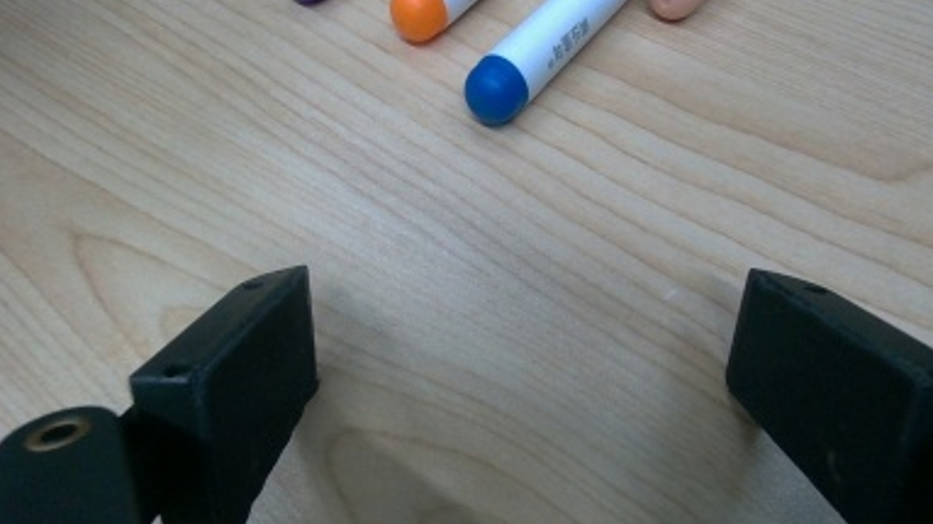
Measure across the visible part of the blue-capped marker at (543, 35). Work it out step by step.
Physical size ≈ 1.4 cm
Edges: (527, 19), (569, 61)
Size in the image = √((569 - 527)² + (61 - 19)²) = 59 px
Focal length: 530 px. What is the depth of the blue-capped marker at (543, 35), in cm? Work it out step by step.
Distance from the camera = focal length · physical size / size in the image = 530 · 1.4 / 59 = 12.6 cm
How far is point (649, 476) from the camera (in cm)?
9.4
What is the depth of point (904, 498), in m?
0.06
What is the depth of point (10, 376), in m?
0.10
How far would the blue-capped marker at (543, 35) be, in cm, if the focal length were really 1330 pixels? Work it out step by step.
Distance from the camera = focal length · physical size / size in the image = 1330 · 1.4 / 59 = 31.6 cm
